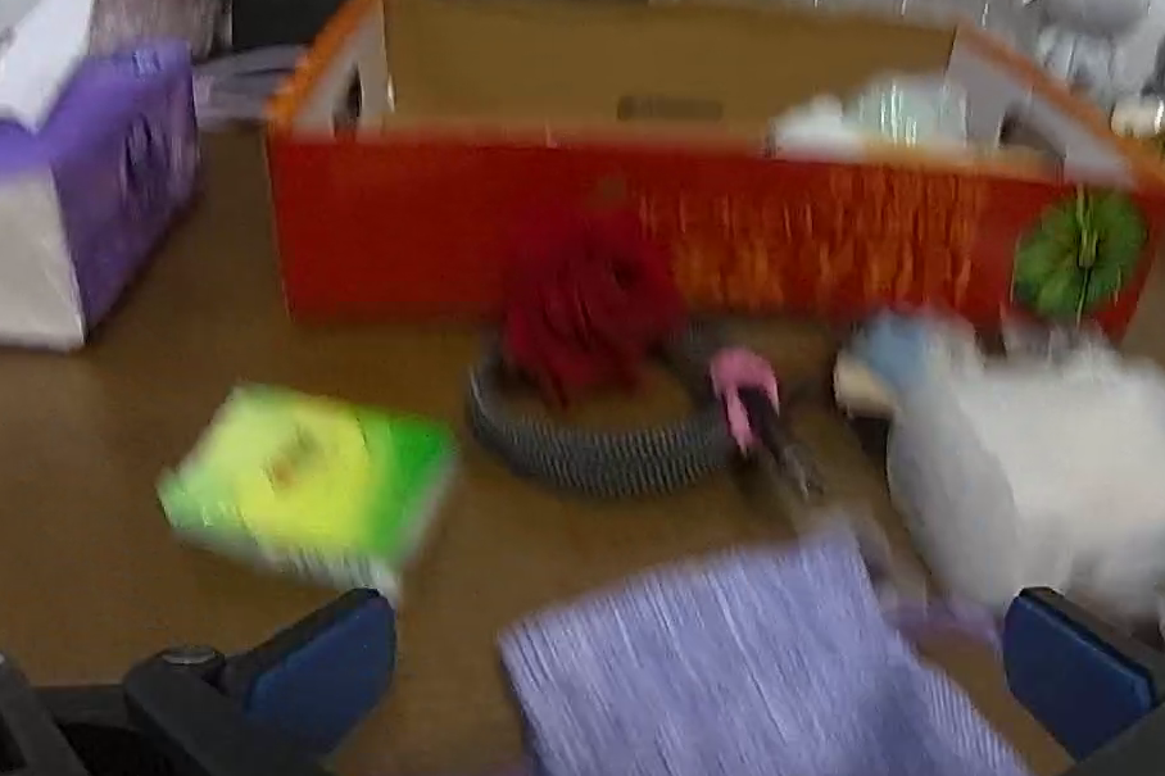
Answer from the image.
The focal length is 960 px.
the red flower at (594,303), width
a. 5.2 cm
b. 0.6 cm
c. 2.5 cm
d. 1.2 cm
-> a. 5.2 cm
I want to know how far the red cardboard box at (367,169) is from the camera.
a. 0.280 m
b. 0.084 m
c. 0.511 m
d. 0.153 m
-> a. 0.280 m
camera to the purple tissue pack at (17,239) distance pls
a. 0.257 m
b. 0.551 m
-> a. 0.257 m
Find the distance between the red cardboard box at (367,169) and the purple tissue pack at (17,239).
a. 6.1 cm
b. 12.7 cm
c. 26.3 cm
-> b. 12.7 cm
